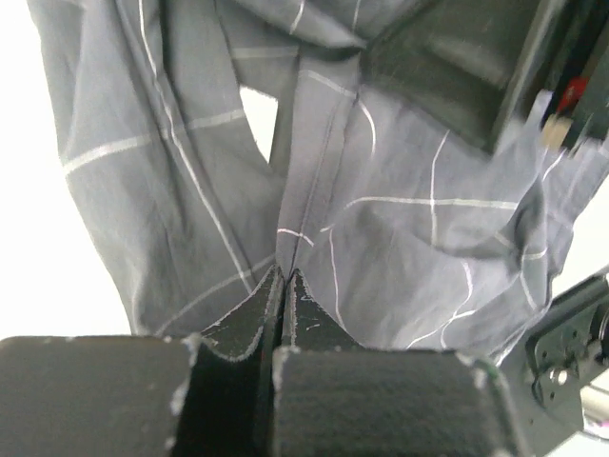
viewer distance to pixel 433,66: 14.2 cm
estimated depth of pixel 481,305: 26.0 cm
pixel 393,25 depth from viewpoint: 14.9 cm
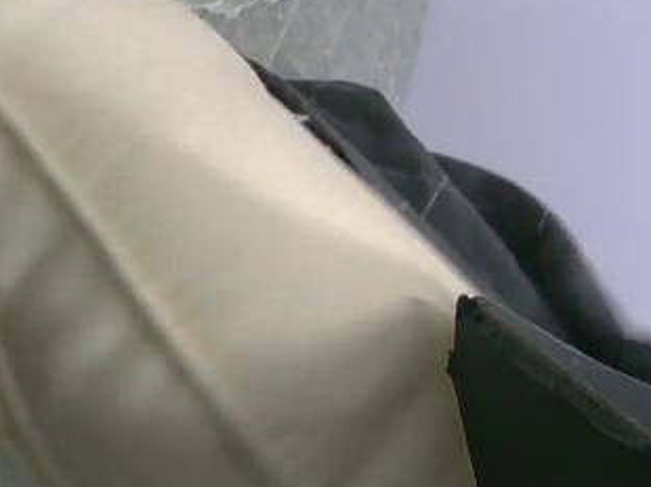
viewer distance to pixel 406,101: 91.0 cm
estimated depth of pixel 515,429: 12.1 cm
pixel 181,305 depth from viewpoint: 14.1 cm
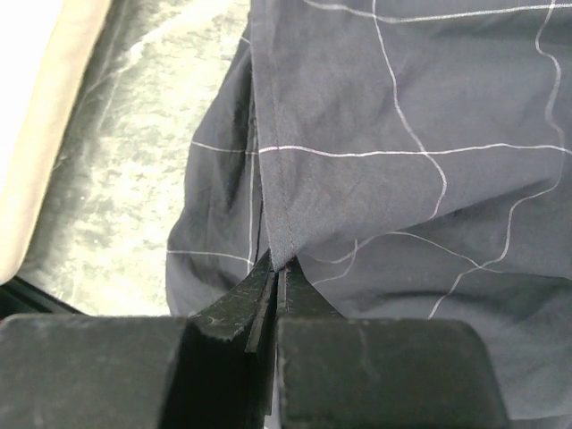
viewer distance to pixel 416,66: 19.7 cm
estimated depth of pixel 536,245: 19.4 cm
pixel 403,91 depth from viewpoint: 19.8 cm
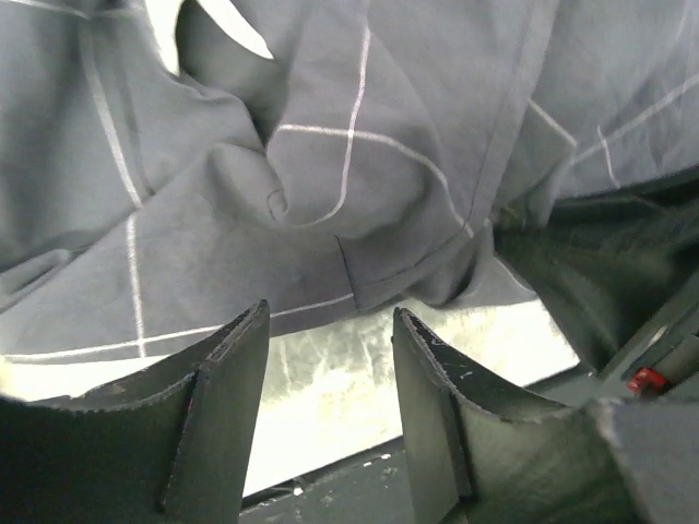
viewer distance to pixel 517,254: 19.3 cm
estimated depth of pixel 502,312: 23.3 cm
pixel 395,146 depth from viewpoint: 14.9 cm
